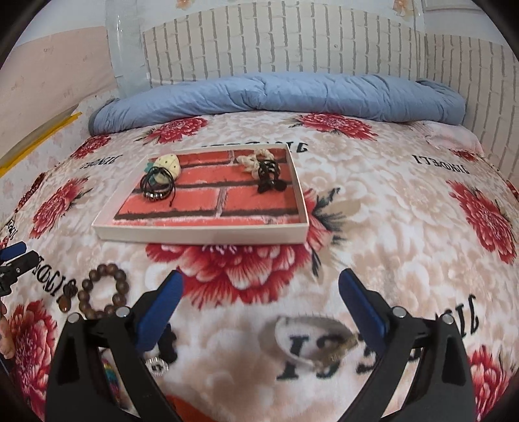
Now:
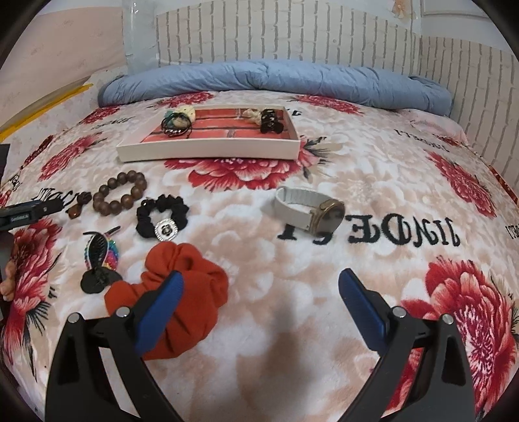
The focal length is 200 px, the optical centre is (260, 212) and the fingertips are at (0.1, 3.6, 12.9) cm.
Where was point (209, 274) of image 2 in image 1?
out of view
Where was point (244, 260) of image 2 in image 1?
[241, 408]
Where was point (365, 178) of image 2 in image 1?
[387, 261]
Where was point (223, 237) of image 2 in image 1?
[217, 380]
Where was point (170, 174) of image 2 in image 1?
[153, 270]
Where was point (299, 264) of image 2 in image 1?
[298, 405]
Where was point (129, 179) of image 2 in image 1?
[110, 273]
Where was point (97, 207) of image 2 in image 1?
[84, 312]
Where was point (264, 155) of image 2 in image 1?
[263, 241]
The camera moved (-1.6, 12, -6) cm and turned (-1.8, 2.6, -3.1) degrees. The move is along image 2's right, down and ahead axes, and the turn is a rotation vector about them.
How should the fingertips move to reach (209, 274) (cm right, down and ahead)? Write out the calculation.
In image 1: out of view, so can't triangulate
Depth by eye ≈ 13.1 cm
Right of the camera ≈ -3.5 cm
Down from the camera ≈ 4.2 cm
From the fingertips = (right, down, depth) − fingertips = (-3.5, 4.2, 13.1) − (0.1, 3.6, 12.9) = (-3.6, 0.6, 0.2) cm
Is that point where the fingertips would close? maybe
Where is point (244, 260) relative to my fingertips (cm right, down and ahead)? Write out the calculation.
In image 1: (241, 408)
Lens distortion: too large to triangulate
Depth by eye ≈ 17.5 cm
Right of the camera = (x − centre x) × depth ÷ focal length = (244 − 260) × 17.5 ÷ 200 = -1.4 cm
Down from the camera = (y − centre y) × depth ÷ focal length = (260 − 212) × 17.5 ÷ 200 = 4.2 cm
From the fingertips = (right, down, depth) − fingertips = (-1.4, 4.2, 17.5) − (0.1, 3.6, 12.9) = (-1.5, 0.6, 4.6) cm
Is that point where the fingertips would close? no
